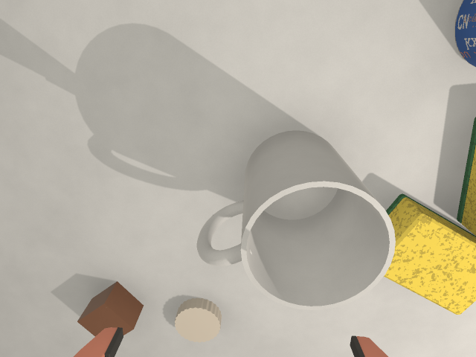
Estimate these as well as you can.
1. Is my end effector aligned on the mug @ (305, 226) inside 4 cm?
No
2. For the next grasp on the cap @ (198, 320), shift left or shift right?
Left
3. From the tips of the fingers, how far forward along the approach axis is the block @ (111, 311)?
12.2 cm
